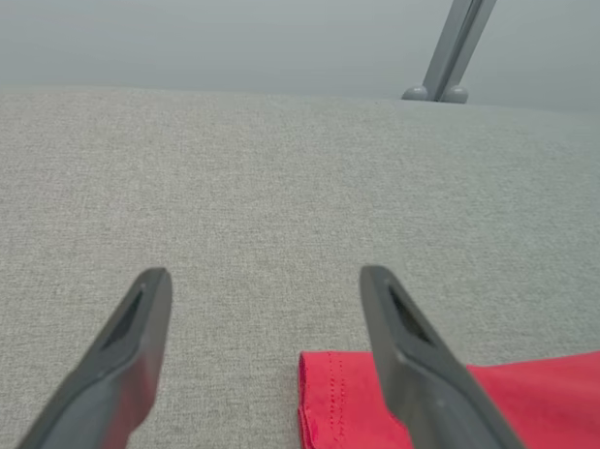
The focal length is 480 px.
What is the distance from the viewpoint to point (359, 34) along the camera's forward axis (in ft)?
2.273

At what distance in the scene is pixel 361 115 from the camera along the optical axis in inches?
16.72

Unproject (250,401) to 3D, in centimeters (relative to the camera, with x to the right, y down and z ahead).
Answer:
(-2.3, 8.3, 21.8)

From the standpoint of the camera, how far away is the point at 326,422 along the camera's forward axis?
0.201 meters

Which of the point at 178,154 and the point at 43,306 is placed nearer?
the point at 43,306

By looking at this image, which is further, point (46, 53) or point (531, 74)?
point (531, 74)

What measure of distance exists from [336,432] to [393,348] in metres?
0.137

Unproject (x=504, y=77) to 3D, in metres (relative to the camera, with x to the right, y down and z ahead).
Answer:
(0.330, -0.237, 0.786)

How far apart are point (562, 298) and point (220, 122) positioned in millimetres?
277

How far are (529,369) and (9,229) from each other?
298 mm

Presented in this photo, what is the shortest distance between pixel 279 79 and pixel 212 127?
1.230 feet

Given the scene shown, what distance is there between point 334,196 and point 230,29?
17.17 inches

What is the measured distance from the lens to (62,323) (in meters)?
0.233

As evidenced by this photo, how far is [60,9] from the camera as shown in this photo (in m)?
0.611

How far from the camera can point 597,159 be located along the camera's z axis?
42.1 centimetres

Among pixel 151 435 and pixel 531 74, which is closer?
pixel 151 435

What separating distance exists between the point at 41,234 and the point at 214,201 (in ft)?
0.350

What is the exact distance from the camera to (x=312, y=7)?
0.656 metres

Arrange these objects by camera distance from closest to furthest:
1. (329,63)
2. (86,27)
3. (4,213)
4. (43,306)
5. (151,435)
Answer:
(151,435), (43,306), (4,213), (86,27), (329,63)

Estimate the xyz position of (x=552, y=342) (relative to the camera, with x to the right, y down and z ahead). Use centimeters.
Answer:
(14.1, 6.6, 26.5)

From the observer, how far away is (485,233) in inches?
12.62

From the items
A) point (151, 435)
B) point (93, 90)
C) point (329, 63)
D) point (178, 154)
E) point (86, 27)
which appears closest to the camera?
point (151, 435)

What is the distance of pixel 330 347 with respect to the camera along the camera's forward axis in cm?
24.3
